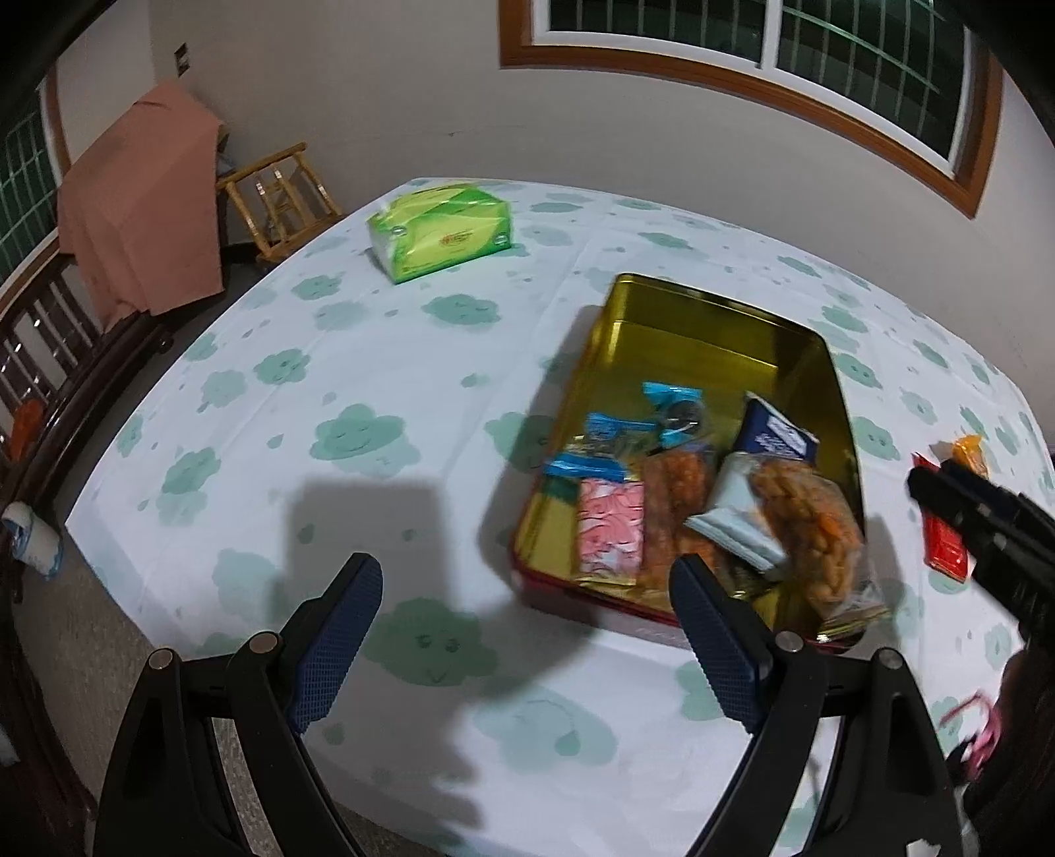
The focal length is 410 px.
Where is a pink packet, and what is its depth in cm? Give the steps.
Position in the image: (610, 528)
Edge pixels: (577, 530), (643, 534)
Apparent size = √((643 − 577)² + (534 − 530)²) = 66 px
Actual size ≈ 3.2 cm
Depth = focal length × actual size / apparent size = 410 × 3.2 / 66 = 19.9 cm
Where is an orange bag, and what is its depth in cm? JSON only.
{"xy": [676, 508], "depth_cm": 19.1}
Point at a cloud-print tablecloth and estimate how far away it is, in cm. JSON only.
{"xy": [343, 370], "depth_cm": 29.5}
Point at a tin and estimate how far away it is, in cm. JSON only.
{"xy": [686, 317], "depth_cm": 28.9}
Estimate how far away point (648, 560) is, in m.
0.182
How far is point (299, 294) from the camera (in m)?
0.373
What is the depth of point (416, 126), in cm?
103.3
